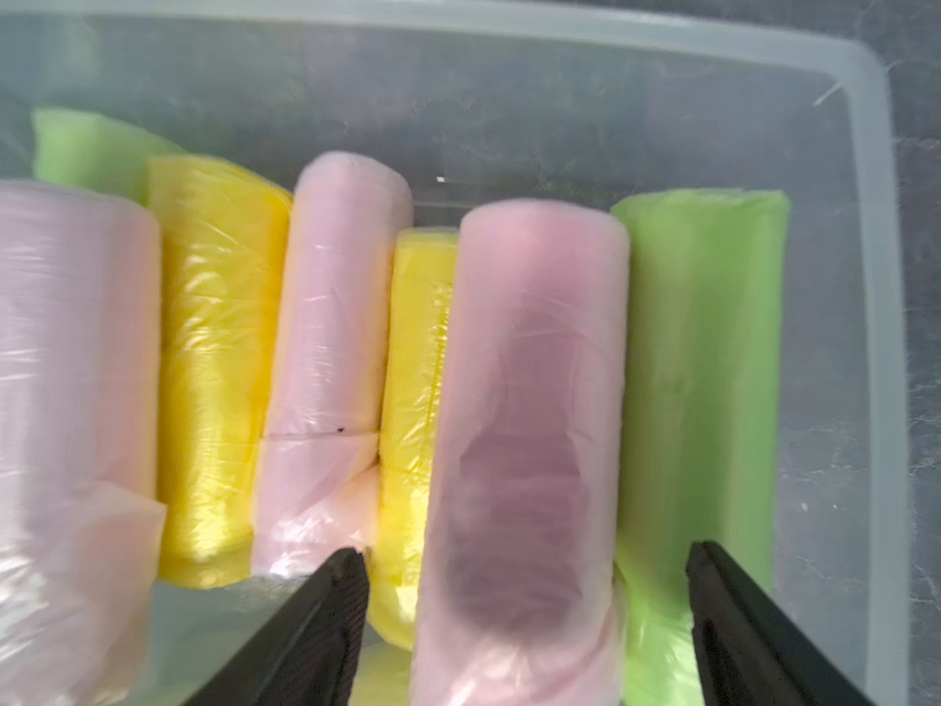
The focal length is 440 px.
How much more must the gripper move forward for its fingers to be level with the yellow roll seen at 220,208?
[A] 32.6 centimeters
[B] 60.6 centimeters
[C] 17.5 centimeters
[D] 9.4 centimeters
-> D
Is the gripper going to be short of the green roll seen at 709,236 even after moving 3 centimeters in the direction it points?
[A] Yes
[B] No
-> A
by how far is the pink roll seen at 517,632 above or below the gripper axis in the wrist cam image
[A] down: 2.5 centimeters
[B] up: 2.5 centimeters
-> A
Work out how far the pink roll seen at 517,632 is from the camera's viewpoint.
[A] 5.2 centimeters
[B] 11.1 centimeters
-> B
up or down in the picture so the gripper points at the yellow roll seen at 220,208
[A] up
[B] down
-> A
Estimate the vertical offset, in the end effector's frame, from the end-effector axis to the green roll seen at 709,236.
[A] up: 5.5 centimeters
[B] down: 5.5 centimeters
-> A
Which way should I jog the tool to line it up with the green roll seen at 709,236, left or right?
[A] left
[B] right
-> B
